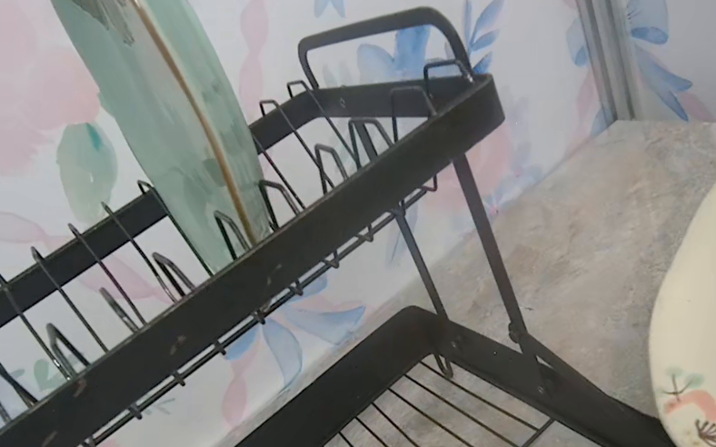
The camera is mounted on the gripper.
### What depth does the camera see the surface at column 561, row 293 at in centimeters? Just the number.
53.4

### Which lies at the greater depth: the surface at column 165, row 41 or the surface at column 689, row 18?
surface at column 689, row 18

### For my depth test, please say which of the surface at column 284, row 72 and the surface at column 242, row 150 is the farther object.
surface at column 284, row 72

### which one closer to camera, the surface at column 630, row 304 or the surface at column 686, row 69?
surface at column 630, row 304

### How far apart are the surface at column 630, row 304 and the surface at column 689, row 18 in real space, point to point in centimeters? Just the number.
37.0

